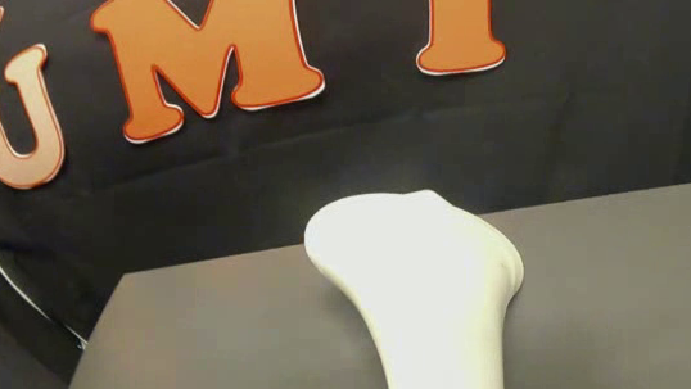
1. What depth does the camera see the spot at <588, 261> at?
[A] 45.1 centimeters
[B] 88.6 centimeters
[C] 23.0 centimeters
C
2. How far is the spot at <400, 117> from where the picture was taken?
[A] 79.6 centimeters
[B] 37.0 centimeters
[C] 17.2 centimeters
A
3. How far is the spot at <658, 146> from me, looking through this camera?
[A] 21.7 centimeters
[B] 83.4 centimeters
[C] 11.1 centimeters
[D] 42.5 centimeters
B
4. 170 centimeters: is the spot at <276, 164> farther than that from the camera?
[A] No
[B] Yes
A
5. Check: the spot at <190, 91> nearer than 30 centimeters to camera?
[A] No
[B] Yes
A
